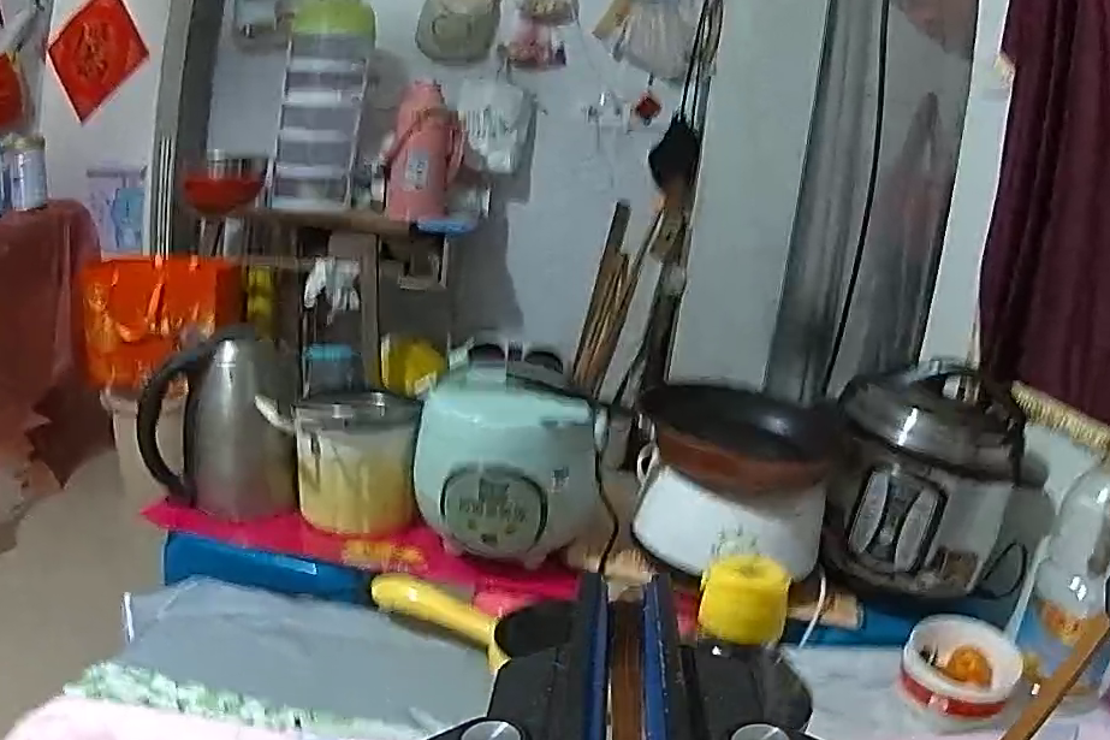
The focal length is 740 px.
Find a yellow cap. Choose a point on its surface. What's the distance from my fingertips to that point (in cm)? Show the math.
Where the fingertips would meet: pixel (623, 602), depth ≈ 13.1 cm
Yellow cap: pixel (743, 592), depth ≈ 27.3 cm
Forward = object depth − fingertip depth = 27.3 − 13.1 = 14.2 cm
Right of the fingertips ≈ 4.5 cm
Down from the fingertips ≈ 3.4 cm
Distance = √(forward² + right² + down²) = √(14.2² + 4.5² + 3.4²) = 15.3 cm
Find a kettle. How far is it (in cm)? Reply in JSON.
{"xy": [236, 456], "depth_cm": 81.1}
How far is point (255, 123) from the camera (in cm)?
205.6
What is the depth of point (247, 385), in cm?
80.4
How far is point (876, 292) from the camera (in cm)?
217.1
